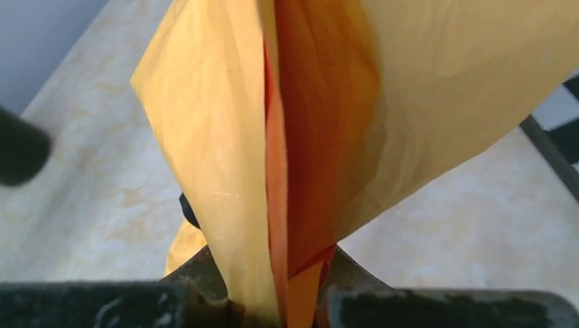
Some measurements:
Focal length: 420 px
what is distance of pixel (88, 275) to the camera
Measure in mm.

About 490 millimetres

Based on this photo, what's the distance between pixel (18, 12) and pixel (343, 187), in mm?

About 806 millimetres

camera distance: pixel (343, 187) less than pixel (50, 68)?

Yes

Measure the straight-line distance from pixel (230, 138) to pixel (150, 277). Measure in mm.

About 417 millimetres

Depth check: which is nearer the camera, pixel (150, 277) or pixel (230, 138)?

Pixel (230, 138)

Tell me the distance between the camera and pixel (18, 12). Measure in mm.

About 693 millimetres

What's the camera's distance to pixel (550, 239), in mm?

About 341 millimetres

